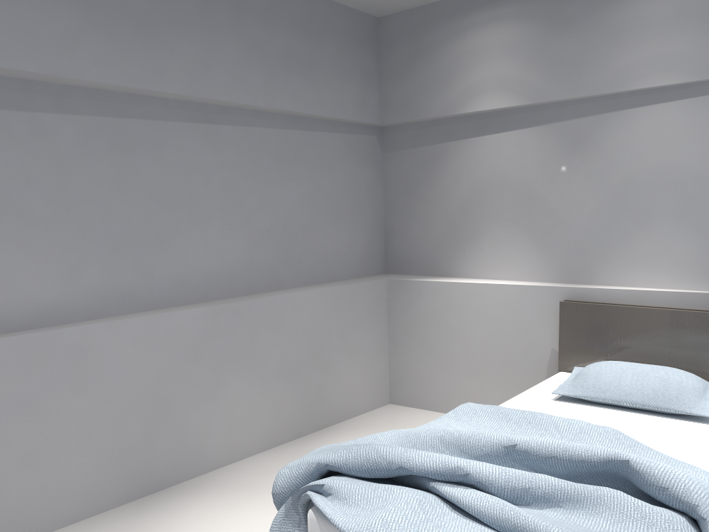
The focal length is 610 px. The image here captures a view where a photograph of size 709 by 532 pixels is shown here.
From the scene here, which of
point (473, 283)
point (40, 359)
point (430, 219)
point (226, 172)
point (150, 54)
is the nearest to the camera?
point (40, 359)

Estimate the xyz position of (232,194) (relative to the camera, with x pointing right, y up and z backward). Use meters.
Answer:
(-0.71, 0.41, -3.55)

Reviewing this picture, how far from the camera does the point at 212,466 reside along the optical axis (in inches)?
131

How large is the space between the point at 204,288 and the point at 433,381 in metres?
1.70

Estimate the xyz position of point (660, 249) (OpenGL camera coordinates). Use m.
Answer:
(1.69, 0.09, -3.40)

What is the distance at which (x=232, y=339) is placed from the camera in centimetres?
340

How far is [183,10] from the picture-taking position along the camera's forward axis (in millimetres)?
3117

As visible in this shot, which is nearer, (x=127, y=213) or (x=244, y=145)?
(x=127, y=213)

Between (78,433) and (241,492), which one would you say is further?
(241,492)

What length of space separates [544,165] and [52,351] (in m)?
2.91

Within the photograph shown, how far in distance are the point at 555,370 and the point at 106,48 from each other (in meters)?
3.00

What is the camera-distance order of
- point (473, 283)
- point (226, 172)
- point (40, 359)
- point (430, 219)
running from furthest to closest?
1. point (430, 219)
2. point (473, 283)
3. point (226, 172)
4. point (40, 359)

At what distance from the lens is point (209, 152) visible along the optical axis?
3.42 m

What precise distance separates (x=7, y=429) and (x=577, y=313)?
292 cm

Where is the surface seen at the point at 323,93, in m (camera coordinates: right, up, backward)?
(-0.20, 1.11, -3.95)

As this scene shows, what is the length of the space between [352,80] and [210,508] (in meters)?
2.80

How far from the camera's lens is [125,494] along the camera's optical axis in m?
2.98

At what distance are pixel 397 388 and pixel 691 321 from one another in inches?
77.2

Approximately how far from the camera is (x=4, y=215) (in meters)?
2.64

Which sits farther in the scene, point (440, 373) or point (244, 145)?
point (440, 373)

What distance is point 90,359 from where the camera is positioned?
283cm

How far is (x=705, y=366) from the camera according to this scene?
122 inches

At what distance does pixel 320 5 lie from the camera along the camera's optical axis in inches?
154
